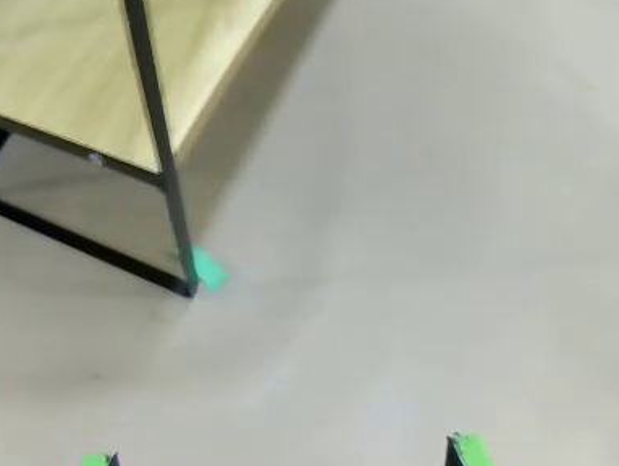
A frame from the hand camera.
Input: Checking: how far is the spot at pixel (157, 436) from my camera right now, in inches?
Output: The camera is separated from the spot at pixel (157, 436) by 13.9 inches.
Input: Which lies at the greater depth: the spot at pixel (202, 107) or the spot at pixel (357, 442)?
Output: As for the spot at pixel (202, 107) and the spot at pixel (357, 442), the farther away is the spot at pixel (357, 442).
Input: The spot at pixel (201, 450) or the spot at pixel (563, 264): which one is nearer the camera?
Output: Comparing the spot at pixel (201, 450) with the spot at pixel (563, 264), the nearer to the camera is the spot at pixel (201, 450).
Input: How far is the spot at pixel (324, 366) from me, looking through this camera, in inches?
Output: Judging by eye, the spot at pixel (324, 366) is 15.2 inches from the camera.
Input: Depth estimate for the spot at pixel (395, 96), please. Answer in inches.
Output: The spot at pixel (395, 96) is at a depth of 19.3 inches.
